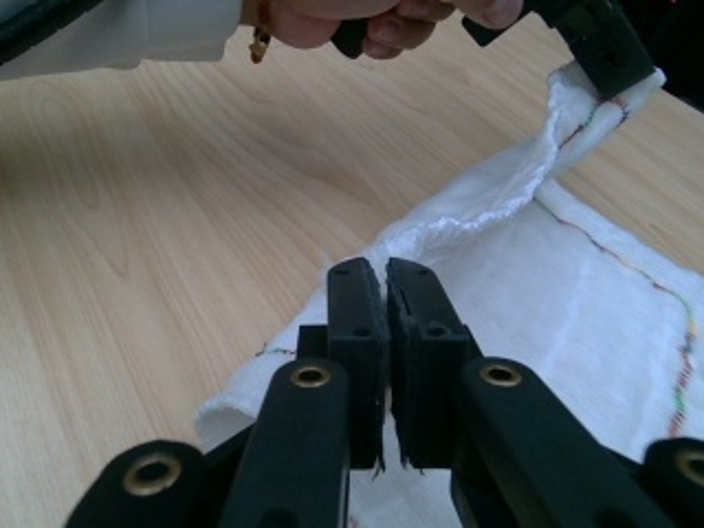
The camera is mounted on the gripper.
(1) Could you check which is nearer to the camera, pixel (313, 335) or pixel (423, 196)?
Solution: pixel (313, 335)
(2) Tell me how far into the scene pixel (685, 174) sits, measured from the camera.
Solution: about 0.354 metres
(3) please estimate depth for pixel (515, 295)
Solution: about 0.249 metres
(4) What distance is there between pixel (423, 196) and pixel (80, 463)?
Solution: about 0.215 metres
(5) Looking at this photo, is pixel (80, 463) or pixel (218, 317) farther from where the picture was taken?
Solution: pixel (218, 317)
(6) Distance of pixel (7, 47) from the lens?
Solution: about 0.176 metres
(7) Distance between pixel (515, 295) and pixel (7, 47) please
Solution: about 0.247 metres
